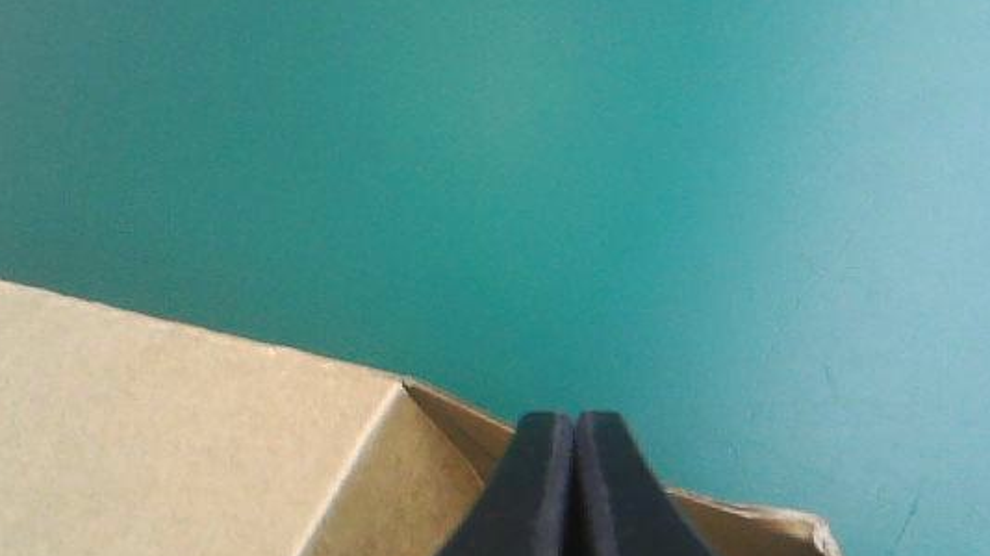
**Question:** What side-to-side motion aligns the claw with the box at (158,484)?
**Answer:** left by 9.6 cm

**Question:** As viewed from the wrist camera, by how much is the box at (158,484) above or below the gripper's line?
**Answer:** down by 5.8 cm

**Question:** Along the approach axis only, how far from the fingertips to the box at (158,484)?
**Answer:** 7.8 cm

